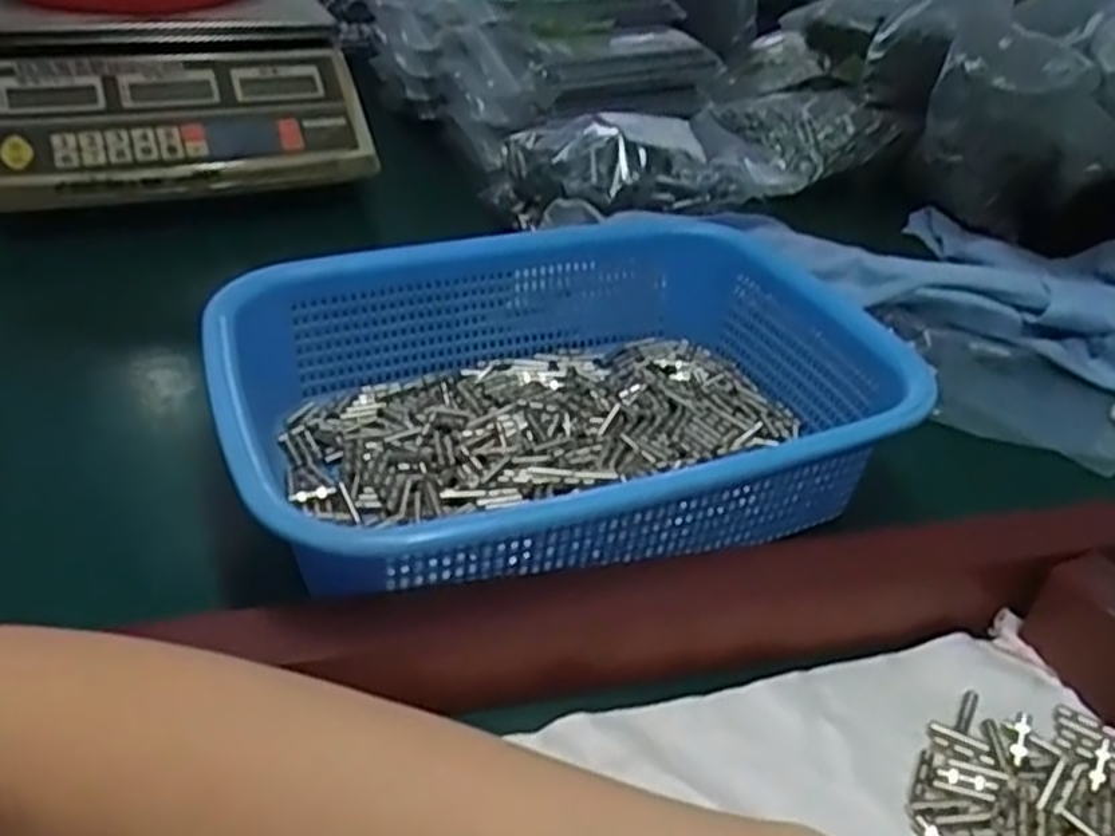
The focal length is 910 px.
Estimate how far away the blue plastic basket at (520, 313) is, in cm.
41.8
